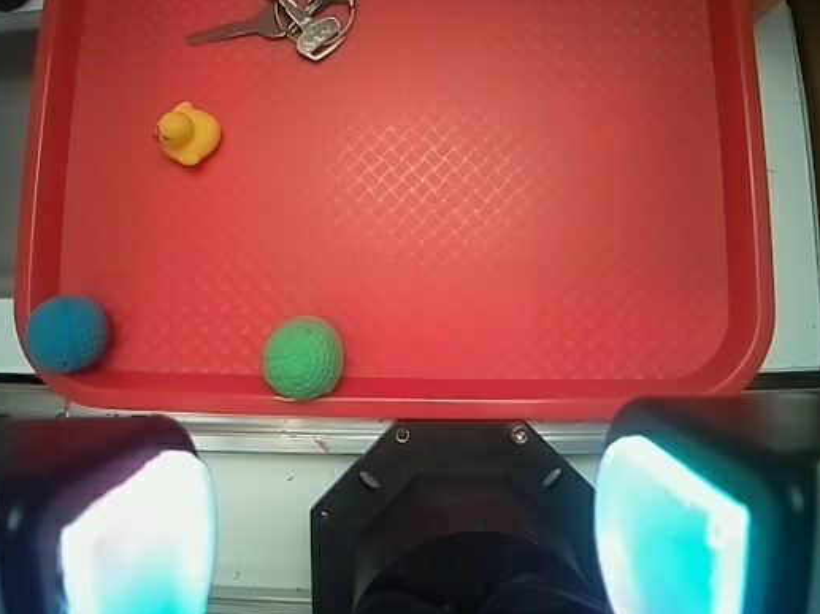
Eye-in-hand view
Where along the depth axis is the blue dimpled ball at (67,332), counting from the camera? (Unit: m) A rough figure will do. 0.26 metres
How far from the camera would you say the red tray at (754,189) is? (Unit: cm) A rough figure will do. 27 centimetres
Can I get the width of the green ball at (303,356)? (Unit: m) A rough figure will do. 0.04 metres
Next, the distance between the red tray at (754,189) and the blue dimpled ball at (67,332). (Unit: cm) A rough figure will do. 37 centimetres
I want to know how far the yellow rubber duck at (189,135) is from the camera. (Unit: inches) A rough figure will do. 11 inches
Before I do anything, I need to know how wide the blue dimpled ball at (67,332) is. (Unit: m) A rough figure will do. 0.04 metres
